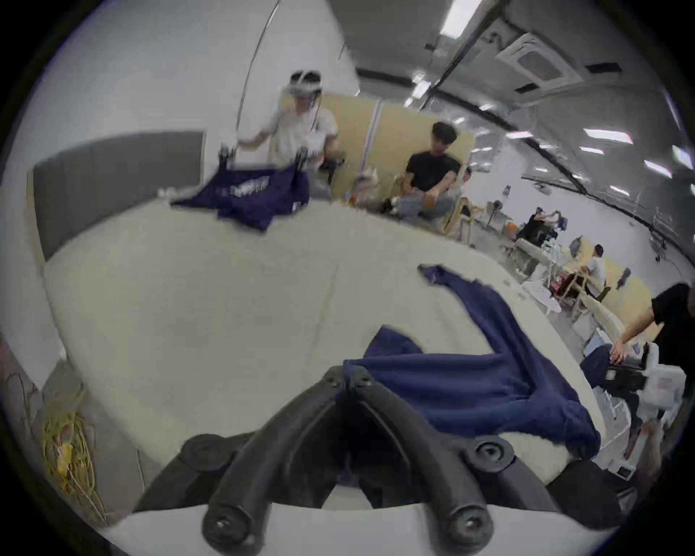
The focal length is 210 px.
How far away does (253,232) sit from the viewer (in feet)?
1.939

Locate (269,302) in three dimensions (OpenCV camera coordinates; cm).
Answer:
(-14.4, 4.4, 36.2)

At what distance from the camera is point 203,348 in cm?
24.6

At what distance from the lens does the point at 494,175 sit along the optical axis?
5577 millimetres

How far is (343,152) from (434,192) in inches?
42.03

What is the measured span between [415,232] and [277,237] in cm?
70.6

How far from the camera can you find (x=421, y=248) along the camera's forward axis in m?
0.808

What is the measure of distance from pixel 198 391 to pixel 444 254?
2.989 ft

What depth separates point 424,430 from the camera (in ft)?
0.202

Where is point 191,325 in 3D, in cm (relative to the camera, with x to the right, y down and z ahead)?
(-25.7, 7.6, 27.0)

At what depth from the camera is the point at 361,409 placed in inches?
3.22

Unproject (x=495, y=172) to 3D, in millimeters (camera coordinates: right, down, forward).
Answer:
(5346, -3862, 5505)

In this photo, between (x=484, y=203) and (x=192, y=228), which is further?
(x=484, y=203)

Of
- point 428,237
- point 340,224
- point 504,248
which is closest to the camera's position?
point 340,224

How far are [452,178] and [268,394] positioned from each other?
1.695 metres

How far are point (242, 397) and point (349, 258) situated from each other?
0.440m

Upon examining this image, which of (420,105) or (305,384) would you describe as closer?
(305,384)

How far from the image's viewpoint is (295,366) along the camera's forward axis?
0.269m

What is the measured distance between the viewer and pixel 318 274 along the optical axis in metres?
0.473

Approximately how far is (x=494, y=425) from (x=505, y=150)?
8.824 meters

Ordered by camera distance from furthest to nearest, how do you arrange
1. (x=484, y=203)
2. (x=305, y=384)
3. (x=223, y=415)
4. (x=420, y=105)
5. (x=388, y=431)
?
(x=484, y=203)
(x=420, y=105)
(x=305, y=384)
(x=223, y=415)
(x=388, y=431)

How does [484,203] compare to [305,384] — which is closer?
[305,384]

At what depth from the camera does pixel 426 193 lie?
122.3 cm
